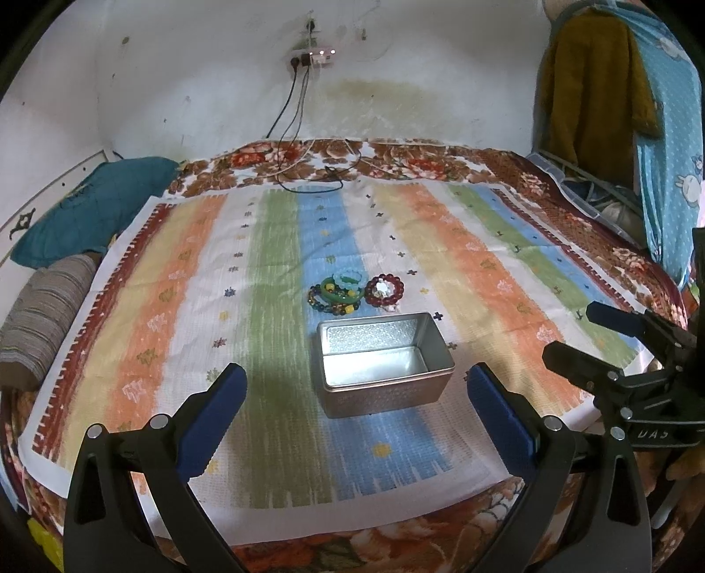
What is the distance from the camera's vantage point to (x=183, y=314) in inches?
14.83

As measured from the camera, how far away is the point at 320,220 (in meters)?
0.62

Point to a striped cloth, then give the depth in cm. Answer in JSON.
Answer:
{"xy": [463, 246], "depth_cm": 57.6}

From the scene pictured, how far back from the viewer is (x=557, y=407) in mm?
277

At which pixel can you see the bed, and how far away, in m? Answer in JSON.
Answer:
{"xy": [396, 154], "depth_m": 0.952}

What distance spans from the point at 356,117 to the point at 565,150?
98.6cm

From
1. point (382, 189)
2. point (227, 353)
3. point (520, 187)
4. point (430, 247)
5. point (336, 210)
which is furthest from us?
point (520, 187)

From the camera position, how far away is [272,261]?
1.633 feet

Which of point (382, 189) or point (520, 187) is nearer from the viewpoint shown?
point (382, 189)

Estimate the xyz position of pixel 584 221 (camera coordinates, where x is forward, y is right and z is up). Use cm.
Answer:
(79.8, 93.8, 28.9)

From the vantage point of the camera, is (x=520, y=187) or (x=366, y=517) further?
(x=520, y=187)

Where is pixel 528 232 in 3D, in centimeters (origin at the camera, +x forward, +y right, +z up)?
(68.3, 51.5, 17.7)

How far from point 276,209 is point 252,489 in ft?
2.03

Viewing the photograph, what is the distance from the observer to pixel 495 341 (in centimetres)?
37.3

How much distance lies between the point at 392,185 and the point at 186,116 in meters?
0.88

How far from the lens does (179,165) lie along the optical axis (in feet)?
2.70

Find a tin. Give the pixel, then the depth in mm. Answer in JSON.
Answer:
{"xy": [383, 363], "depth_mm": 340}

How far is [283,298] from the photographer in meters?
0.42

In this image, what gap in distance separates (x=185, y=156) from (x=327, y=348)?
1073mm

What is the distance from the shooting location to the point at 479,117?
0.98m
